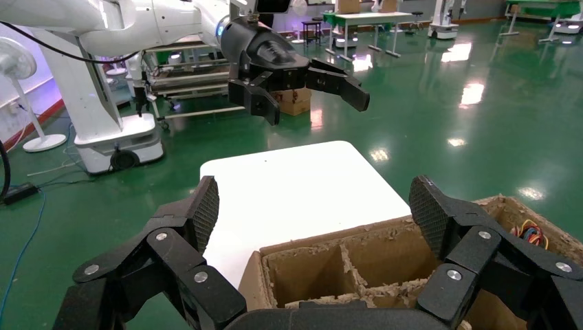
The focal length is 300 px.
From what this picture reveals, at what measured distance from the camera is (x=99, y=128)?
225.7cm

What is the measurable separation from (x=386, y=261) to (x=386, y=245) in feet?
0.107

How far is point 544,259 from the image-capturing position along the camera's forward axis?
0.291 ft

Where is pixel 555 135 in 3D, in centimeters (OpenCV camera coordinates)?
(217.5, -27.0, 246.7)

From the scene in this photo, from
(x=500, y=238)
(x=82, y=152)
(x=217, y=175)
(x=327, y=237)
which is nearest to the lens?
(x=500, y=238)

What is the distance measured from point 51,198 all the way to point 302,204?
226.7 centimetres

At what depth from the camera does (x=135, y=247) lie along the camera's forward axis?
0.310 ft

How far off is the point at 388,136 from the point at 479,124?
34.95 inches

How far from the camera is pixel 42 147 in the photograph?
2871 mm

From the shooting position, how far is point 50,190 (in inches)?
90.44

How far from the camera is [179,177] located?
2.352 meters

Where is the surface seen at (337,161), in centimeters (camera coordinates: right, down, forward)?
(15.6, -2.2, 105.4)

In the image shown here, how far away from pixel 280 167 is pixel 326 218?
0.970 feet

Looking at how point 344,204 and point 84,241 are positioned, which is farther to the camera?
point 84,241

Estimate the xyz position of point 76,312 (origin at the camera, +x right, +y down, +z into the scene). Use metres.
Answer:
(-0.051, 0.034, 0.070)

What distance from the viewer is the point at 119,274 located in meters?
0.087

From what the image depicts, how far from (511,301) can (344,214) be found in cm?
74.5

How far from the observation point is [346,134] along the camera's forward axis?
8.840 ft

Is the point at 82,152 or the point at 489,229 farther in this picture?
the point at 82,152

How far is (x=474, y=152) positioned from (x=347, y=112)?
1234 millimetres

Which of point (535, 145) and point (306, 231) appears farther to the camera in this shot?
point (535, 145)

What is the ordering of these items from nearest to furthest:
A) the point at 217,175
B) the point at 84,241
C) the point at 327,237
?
the point at 327,237 → the point at 217,175 → the point at 84,241

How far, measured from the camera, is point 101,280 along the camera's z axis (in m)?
0.080
